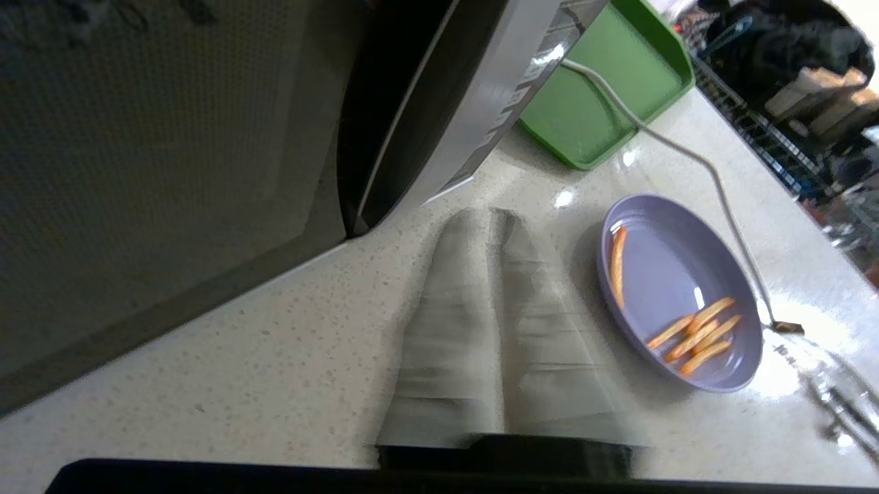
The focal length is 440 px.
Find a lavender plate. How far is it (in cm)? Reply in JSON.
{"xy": [682, 272], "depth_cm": 45.5}
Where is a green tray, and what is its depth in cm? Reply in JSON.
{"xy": [630, 46], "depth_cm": 56.1}
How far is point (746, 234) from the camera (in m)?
0.520
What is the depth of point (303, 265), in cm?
25.9
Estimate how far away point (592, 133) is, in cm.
45.9
